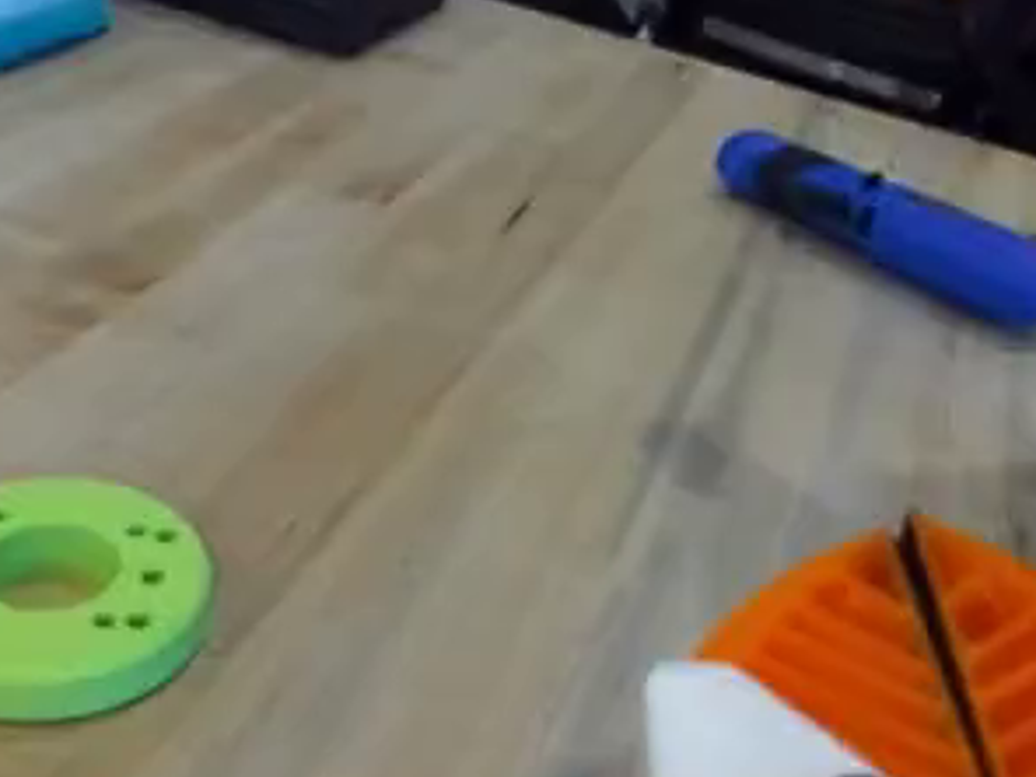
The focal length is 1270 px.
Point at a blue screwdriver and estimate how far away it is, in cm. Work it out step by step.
Position in the image: (894, 215)
Edges: (881, 270), (915, 189)
Span in pixels = √((915 - 881)² + (270 - 189)²) = 88 px
Physical span ≈ 4.4 cm
Distance = focal length · physical span / span in pixels = 1270 · 4.4 / 88 = 63.5 cm
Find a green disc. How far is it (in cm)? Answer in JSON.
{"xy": [43, 600], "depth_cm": 37.5}
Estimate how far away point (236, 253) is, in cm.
56.8
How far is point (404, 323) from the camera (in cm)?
54.9
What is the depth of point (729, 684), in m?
0.127
